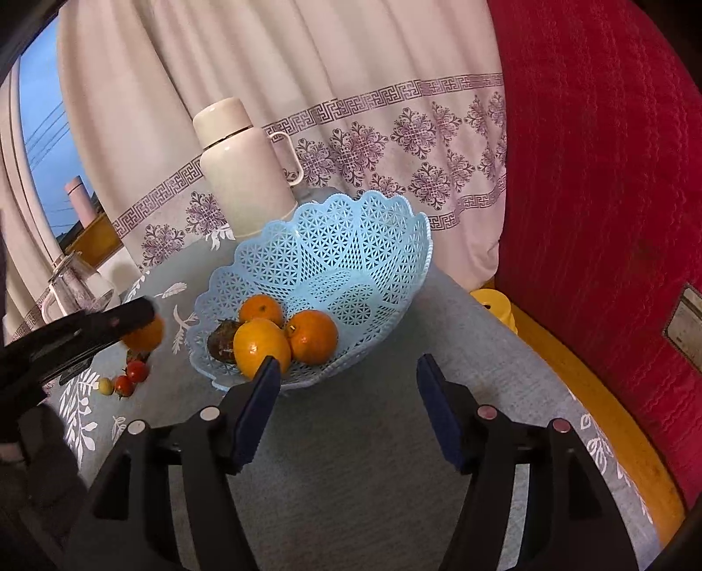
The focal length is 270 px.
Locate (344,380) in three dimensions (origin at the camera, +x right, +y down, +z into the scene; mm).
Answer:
(-2, 61, 176)

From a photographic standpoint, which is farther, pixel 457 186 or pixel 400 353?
pixel 457 186

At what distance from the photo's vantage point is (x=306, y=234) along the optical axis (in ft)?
0.964

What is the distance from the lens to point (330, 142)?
22.21 inches

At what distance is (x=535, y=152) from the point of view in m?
0.645

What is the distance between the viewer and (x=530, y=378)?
0.425 feet

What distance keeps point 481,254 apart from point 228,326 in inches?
37.82

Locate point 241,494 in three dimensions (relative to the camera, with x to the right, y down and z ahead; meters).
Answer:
(-0.067, 0.129, 0.124)

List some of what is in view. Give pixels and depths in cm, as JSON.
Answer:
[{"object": "dark brown fruit", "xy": [221, 342], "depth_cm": 18.3}, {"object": "basket", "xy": [351, 246], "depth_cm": 27.6}]

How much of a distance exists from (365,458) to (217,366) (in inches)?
4.86

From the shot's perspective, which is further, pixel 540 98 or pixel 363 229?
pixel 540 98

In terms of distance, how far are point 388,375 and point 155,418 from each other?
0.230 m

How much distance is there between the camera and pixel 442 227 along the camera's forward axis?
0.785 m

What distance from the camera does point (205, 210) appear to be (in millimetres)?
583

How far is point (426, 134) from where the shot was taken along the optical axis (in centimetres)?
61.4

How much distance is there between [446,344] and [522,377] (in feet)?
0.189

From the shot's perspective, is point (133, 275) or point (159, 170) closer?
point (159, 170)

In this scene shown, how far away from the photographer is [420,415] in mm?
137
